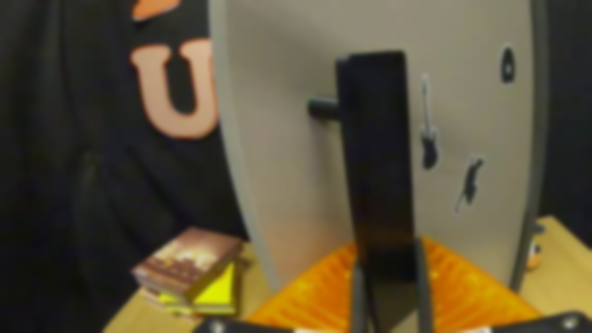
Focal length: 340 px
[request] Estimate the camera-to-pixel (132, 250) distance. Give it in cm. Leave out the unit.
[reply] 116.7
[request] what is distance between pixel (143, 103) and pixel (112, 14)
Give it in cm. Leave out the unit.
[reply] 36.2
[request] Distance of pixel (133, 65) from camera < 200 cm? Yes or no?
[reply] Yes.
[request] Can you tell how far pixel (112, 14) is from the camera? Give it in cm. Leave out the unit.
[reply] 92.5
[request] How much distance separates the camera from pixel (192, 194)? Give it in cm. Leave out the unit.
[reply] 105.3
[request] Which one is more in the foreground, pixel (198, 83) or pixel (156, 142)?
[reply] pixel (198, 83)
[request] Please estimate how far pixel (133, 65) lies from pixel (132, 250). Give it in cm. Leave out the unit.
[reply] 73.6
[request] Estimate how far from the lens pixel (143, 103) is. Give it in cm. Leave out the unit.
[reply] 99.2
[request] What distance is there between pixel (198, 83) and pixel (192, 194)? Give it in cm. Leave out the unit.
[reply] 38.9
